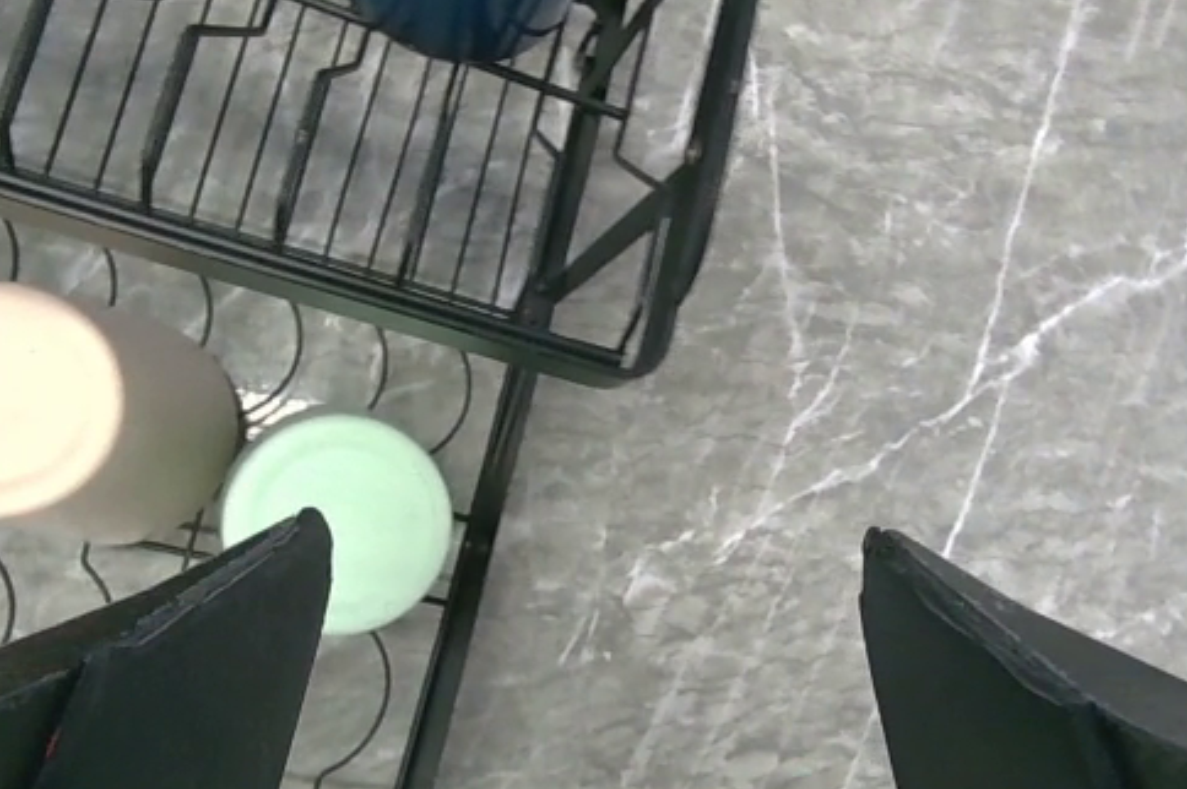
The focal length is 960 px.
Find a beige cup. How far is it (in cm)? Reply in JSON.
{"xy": [23, 405], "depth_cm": 23.8}
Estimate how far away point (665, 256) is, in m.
0.201
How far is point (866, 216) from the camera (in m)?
0.496
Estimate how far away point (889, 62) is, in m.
0.508
